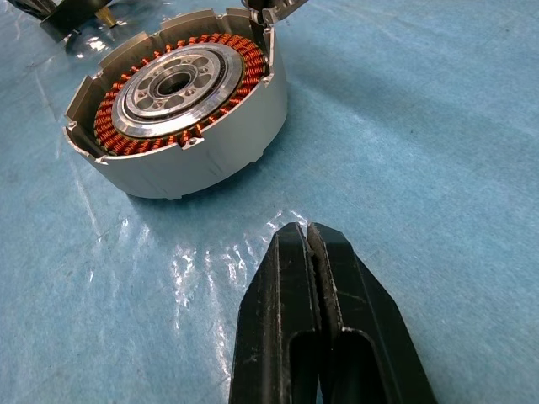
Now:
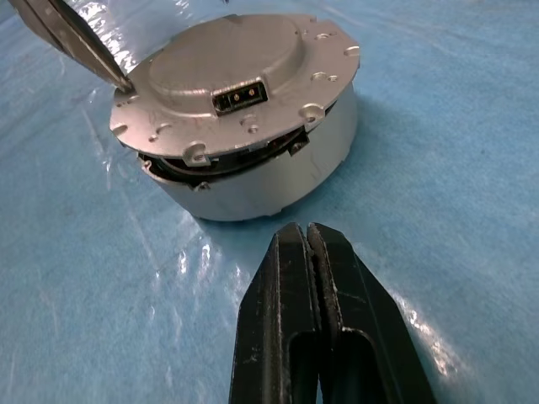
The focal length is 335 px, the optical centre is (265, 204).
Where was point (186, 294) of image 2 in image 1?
[125, 258]
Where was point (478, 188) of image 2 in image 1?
[404, 163]
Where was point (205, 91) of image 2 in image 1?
moved
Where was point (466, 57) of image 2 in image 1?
[409, 43]
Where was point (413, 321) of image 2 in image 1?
hidden
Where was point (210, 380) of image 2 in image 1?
[141, 337]
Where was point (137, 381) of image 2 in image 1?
[70, 340]
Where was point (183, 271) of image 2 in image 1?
[124, 237]
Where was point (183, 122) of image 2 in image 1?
moved
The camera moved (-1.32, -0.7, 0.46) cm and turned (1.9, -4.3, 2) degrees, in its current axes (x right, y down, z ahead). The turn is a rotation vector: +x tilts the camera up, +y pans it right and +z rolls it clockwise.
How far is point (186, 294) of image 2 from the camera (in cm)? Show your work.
In image 1: (125, 258)
Lens distortion: small
With the camera's turn undone = (125, 258) rotated by (-1.9, 4.3, -2) degrees = (155, 272)
Shift in x = 155 - 186 = -31 px
Pixels from centre = 155 - 265 = -110 px
Depth = (focal length * move right - pixels from centre * move ahead) / shift = (335 * (-1.32) - (-110) * 0.46) / (-31) = (-442.2 - (-50.6)) / (-31) = -391.6 / (-31) = 12.6 cm
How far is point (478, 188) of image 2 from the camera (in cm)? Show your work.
In image 1: (404, 163)
Lens distortion: small
With the camera's turn undone = (404, 163) rotated by (-1.9, 4.3, -2) degrees = (432, 168)
Shift in x = 432 - 478 = -46 px
Pixels from centre = 432 - 265 = 167 px
Depth = (focal length * move right - pixels from centre * move ahead) / shift = (335 * (-1.32) - 167 * 0.46) / (-46) = (-442.2 - 76.82) / (-46) = -519.02 / (-46) = 11.3 cm
